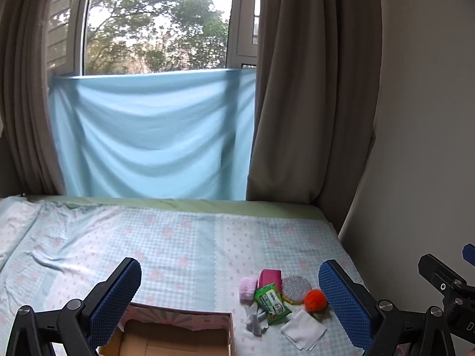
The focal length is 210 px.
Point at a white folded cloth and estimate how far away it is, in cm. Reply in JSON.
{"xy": [303, 330], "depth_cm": 51.2}
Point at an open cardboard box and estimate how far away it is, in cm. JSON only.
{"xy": [176, 347], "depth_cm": 45.6}
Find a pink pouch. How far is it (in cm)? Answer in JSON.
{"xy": [269, 277], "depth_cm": 64.5}
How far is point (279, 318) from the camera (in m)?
0.54
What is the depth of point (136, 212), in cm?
91.2
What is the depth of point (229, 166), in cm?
121.1
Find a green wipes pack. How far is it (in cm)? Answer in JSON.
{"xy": [272, 303], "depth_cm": 55.7}
